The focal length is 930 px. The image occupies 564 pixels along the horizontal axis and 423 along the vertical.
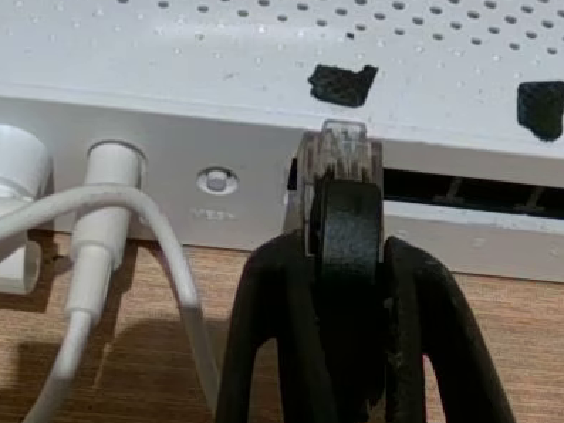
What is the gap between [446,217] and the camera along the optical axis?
0.155 metres

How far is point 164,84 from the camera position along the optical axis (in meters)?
0.138

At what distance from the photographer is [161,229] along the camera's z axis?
0.136 meters

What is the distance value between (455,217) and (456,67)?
0.081ft

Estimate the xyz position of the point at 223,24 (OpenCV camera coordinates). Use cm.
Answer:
(-0.9, -2.9, 14.6)

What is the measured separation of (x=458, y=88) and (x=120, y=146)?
5.3 centimetres

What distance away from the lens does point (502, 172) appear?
5.65 inches

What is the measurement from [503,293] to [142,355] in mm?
66

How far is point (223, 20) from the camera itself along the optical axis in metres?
0.147

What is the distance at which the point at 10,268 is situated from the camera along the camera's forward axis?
0.424 feet

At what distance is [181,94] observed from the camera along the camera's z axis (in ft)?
0.452

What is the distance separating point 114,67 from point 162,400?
52 mm

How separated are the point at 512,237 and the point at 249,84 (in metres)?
0.053

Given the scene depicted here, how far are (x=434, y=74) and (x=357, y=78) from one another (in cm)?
1.3

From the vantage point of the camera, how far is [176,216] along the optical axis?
0.511 ft

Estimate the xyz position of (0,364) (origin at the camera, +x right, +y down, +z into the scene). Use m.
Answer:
(-0.046, 0.025, 0.145)

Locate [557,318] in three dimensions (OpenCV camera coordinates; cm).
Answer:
(4.9, 1.9, 16.4)

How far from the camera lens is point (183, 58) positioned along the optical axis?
0.142m
